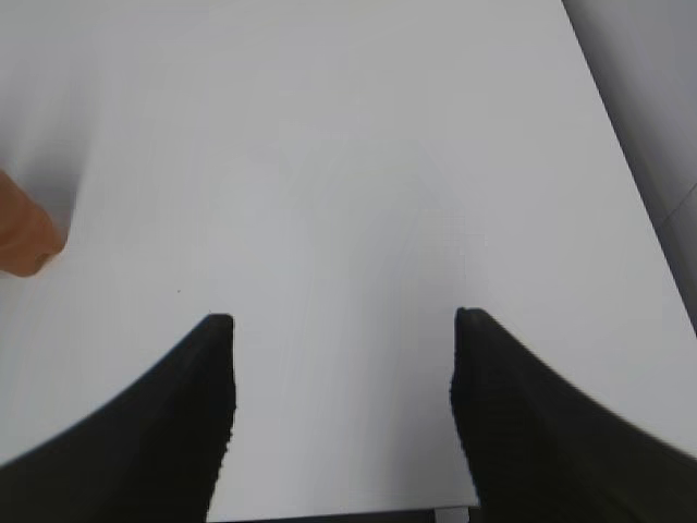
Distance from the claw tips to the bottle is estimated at 39.3 centimetres.
